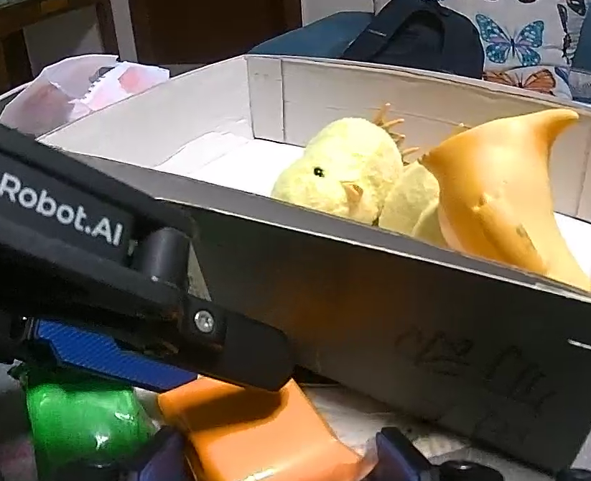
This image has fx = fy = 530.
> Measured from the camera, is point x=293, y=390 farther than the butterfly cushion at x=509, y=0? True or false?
False.
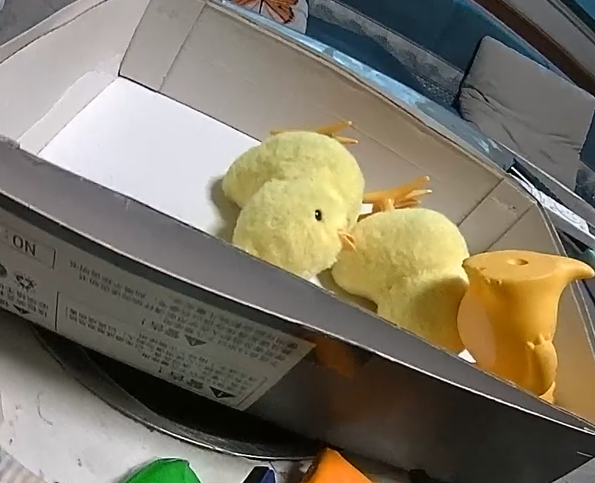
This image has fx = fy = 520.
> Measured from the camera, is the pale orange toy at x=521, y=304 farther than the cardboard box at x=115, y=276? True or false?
True.
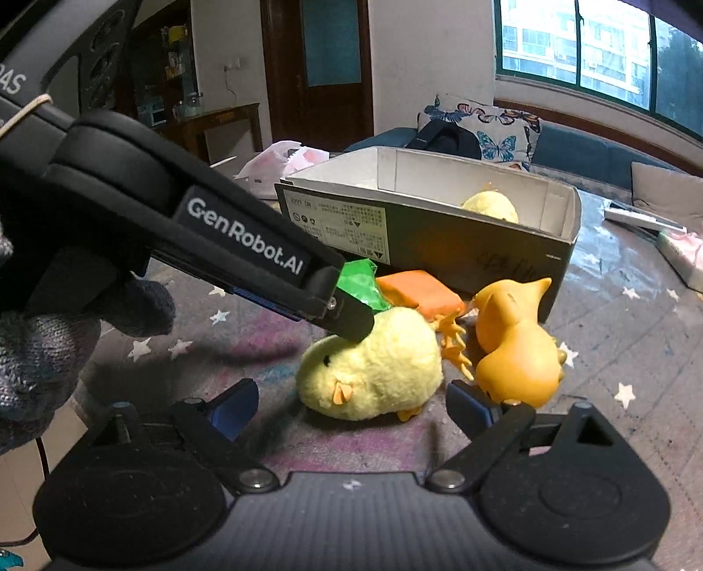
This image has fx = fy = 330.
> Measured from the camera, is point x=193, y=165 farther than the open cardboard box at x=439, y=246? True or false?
False.
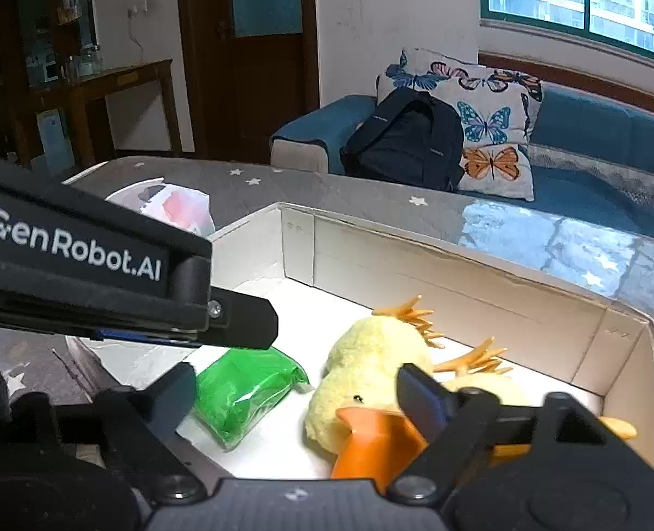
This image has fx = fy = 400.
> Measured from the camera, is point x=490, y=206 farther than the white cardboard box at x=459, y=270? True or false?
True.
